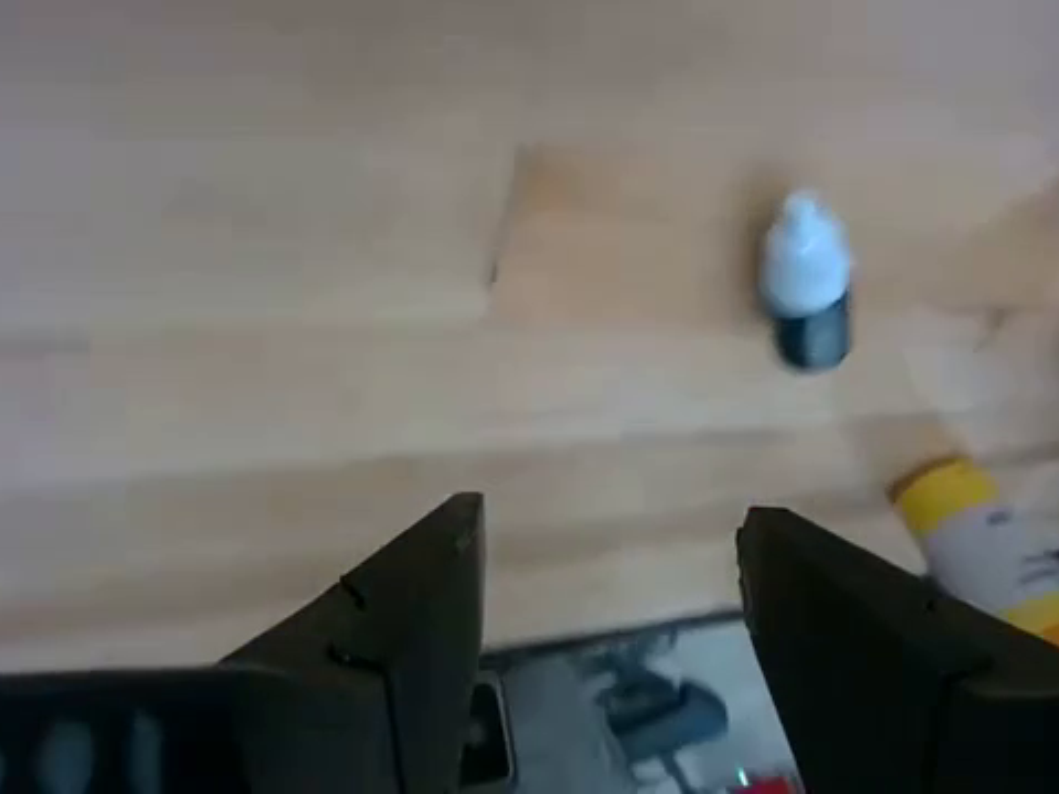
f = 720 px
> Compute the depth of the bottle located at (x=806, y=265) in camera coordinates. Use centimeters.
15.0
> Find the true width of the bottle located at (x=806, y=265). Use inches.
0.7
